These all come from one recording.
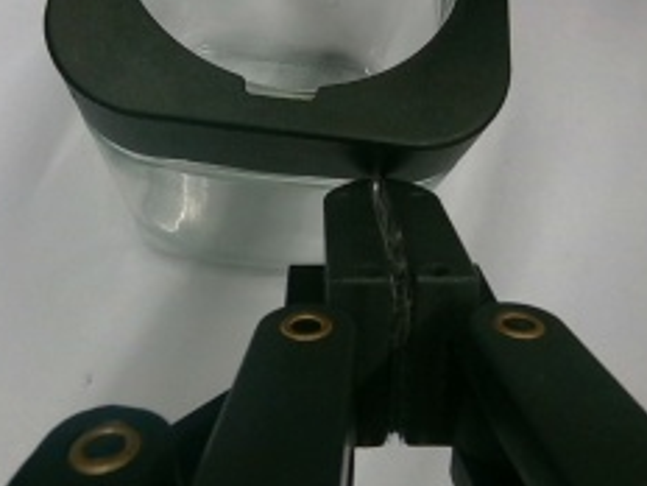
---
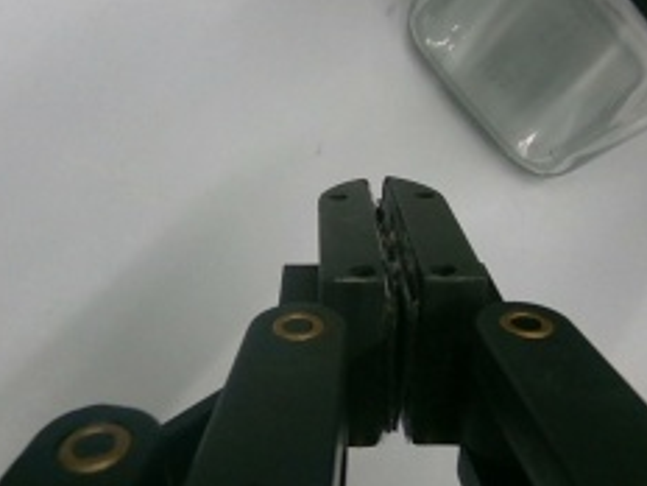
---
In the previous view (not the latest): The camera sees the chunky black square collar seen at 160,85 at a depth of 90 mm.
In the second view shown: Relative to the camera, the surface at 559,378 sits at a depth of 65 mm.
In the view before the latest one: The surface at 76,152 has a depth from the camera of 173 mm.
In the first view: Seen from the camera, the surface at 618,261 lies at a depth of 185 mm.
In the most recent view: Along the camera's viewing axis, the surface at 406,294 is 86 mm out.
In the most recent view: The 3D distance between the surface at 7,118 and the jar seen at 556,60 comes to 162 mm.
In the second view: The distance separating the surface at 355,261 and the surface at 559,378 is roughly 33 mm.
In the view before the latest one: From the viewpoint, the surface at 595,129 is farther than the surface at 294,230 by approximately 27 mm.
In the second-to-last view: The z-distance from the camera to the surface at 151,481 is 56 mm.
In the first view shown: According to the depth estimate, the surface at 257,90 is 92 mm from the camera.
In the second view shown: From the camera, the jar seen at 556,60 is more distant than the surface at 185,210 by 35 mm.
